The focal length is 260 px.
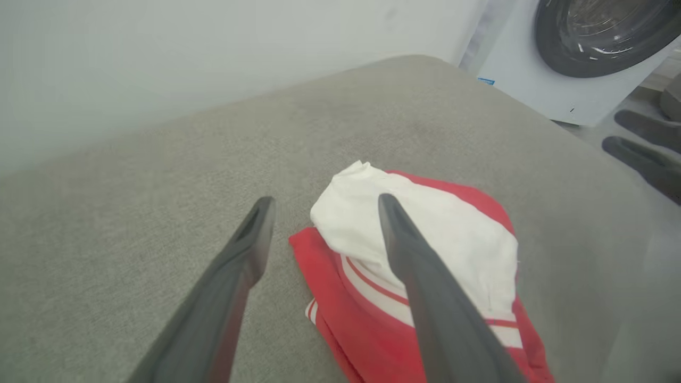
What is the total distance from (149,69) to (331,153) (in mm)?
364

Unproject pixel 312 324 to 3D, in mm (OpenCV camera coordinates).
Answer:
(-20, 106, 194)

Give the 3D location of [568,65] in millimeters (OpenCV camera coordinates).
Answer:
(1020, -526, 1100)

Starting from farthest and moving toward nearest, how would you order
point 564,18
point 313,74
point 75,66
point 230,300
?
point 564,18 > point 313,74 > point 75,66 > point 230,300

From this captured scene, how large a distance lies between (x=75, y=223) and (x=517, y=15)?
4.427 feet

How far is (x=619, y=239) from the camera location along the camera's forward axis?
0.29m

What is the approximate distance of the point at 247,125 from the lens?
33.7 centimetres

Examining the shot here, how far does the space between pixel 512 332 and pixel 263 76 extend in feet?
1.92

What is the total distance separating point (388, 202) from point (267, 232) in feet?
0.15

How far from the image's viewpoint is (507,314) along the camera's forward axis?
0.15m

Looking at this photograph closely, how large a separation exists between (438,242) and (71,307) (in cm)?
26.6

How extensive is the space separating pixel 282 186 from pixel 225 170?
0.07 metres

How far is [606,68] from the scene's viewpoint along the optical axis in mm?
1077

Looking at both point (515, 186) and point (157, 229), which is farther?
point (515, 186)

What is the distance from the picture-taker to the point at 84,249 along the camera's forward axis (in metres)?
0.21

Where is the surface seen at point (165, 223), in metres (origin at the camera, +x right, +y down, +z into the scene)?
(-0.157, 0.036, 0.232)

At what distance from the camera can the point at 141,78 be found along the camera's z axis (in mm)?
425

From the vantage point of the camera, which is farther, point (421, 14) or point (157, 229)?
point (421, 14)

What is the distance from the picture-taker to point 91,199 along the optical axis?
0.24 meters

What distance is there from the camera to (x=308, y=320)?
0.20m

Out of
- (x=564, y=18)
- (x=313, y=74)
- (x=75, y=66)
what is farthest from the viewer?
(x=564, y=18)

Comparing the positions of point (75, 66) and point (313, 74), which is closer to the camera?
point (75, 66)

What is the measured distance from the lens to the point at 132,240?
21.9cm
